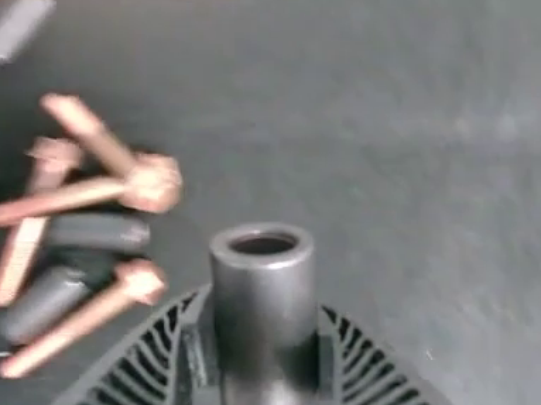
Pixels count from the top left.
measured depth of the sleeve at <262, 278> = 116 mm
measured depth of the point at <44, 89> = 304 mm
measured depth of the point at <404, 171> = 292 mm
measured depth of the point at <510, 28> = 302 mm
measured depth of the point at <221, 103> = 300 mm
